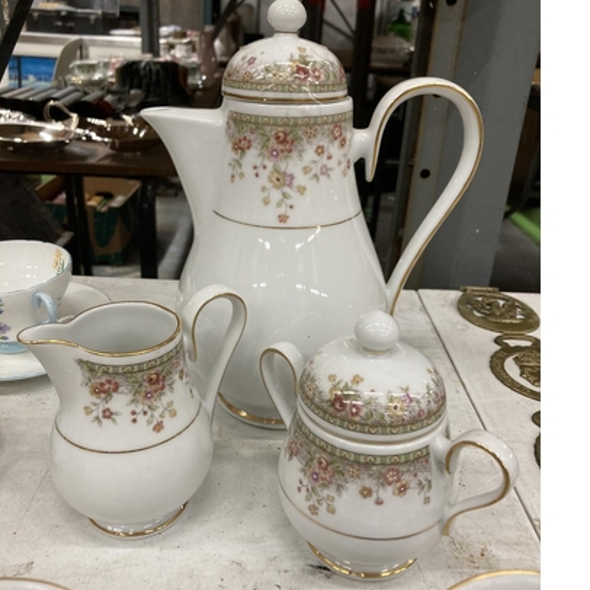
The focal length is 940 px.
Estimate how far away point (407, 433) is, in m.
0.440
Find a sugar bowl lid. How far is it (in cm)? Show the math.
Pixel: (372, 382)
Endpoints: (304, 368), (445, 397)
Apparent size = √((445 − 304)² + (397 − 368)²) = 144 px
True size ≈ 6.8 cm
Depth = focal length × true size / apparent size = 940 × 6.8 / 144 = 44.4 cm
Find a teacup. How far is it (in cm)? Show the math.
Pixel: (28, 287)
Endpoints: (5, 352), (42, 243)
Apparent size = √((42 − 5)² + (352 − 243)²) = 115 px
True size ≈ 8.2 cm
Depth = focal length × true size / apparent size = 940 × 8.2 / 115 = 67.0 cm
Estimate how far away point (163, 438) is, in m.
0.470
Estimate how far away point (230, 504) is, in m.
0.515
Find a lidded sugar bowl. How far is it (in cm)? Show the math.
Pixel: (371, 449)
Endpoints: (336, 342), (409, 566)
Apparent size = √((409 − 336)² + (566 − 342)²) = 236 px
True size ≈ 11.2 cm
Depth = focal length × true size / apparent size = 940 × 11.2 / 236 = 44.6 cm
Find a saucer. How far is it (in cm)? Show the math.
Pixel: (28, 358)
Endpoints: (2, 380), (93, 288)
Apparent size = √((93 − 2)² + (380 − 288)²) = 129 px
True size ≈ 8.5 cm
Depth = focal length × true size / apparent size = 940 × 8.5 / 129 = 61.9 cm
